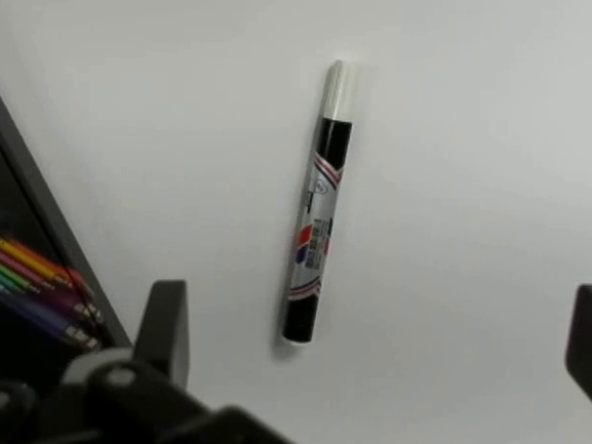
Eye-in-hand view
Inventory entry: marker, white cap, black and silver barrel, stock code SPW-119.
I want to know how far the point at x=302, y=362 is from the camera. In cm, please.
38.8 cm
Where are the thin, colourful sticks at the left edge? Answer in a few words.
In the dark container
Estimate depth: the marker @ x=317, y=206. In cm, please.
35.9 cm
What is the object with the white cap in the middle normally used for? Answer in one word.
Writing
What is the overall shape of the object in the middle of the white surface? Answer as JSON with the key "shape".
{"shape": "cylinder"}
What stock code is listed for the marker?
The marker's stock code is SPW-119.
